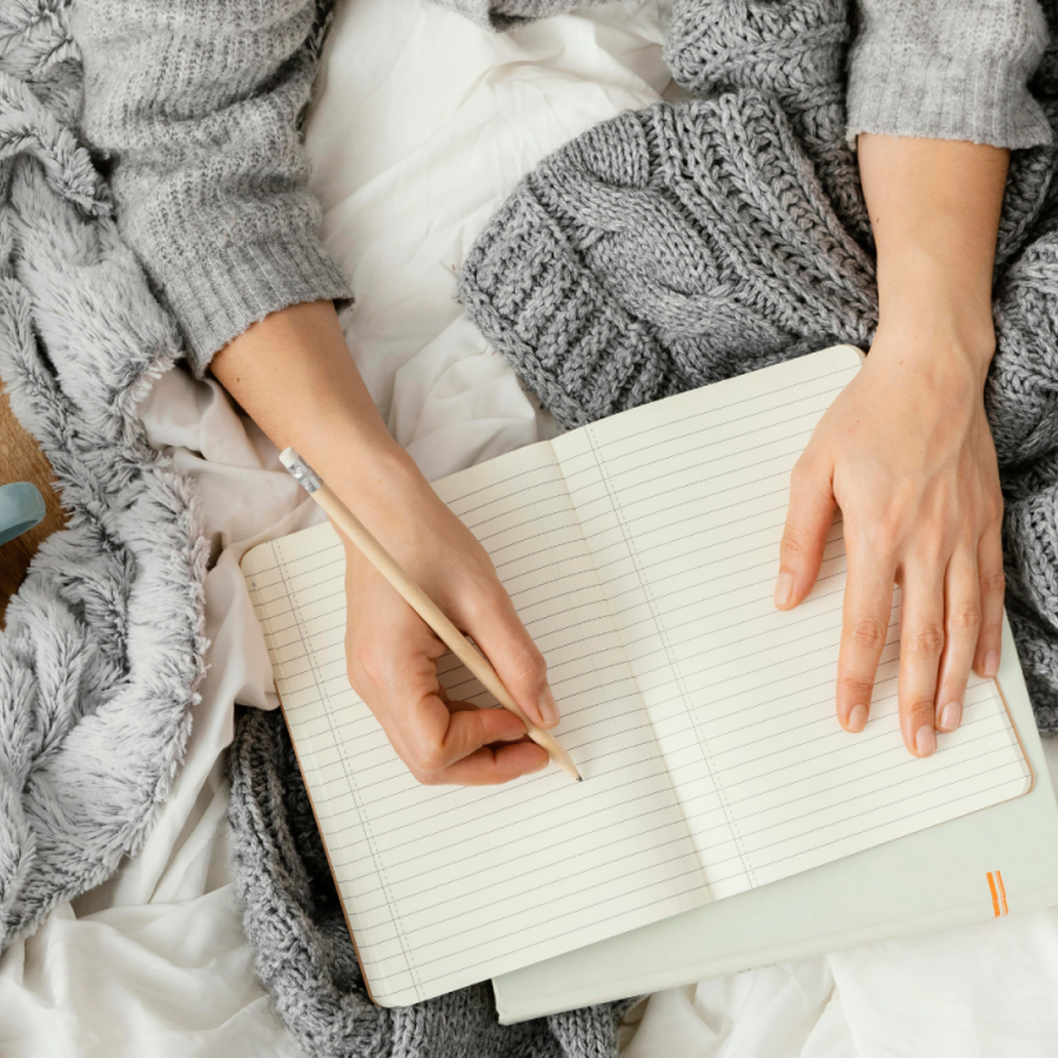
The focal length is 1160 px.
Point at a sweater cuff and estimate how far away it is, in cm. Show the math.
Location: (945, 102)
Edges: (847, 91), (1043, 113)
Size in pixels = sqrt((1043 - 847)^2 + (113 - 91)^2) = 197 px
Physical size ≈ 9.7 cm
Distance from the camera = focal length * physical size / size in pixels = 1160 * 9.7 / 197 = 57.1 cm
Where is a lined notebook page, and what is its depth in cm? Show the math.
Location: (484, 838)
Edges: (437, 486), (531, 960)
Size in pixels = sqrt((531 - 437)^2 + (960 - 486)^2) = 483 px
Physical size ≈ 22.0 cm
Distance from the camera = focal length * physical size / size in pixels = 1160 * 22.0 / 483 = 52.8 cm
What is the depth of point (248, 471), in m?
0.59
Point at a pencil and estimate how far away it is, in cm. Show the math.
Location: (420, 601)
Edges: (283, 452), (582, 779)
Size in pixels = sqrt((582 - 283)^2 + (779 - 452)^2) = 443 px
Physical size ≈ 17.6 cm
Distance from the camera = focal length * physical size / size in pixels = 1160 * 17.6 / 443 = 46.1 cm
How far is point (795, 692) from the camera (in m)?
0.54
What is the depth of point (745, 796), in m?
0.53
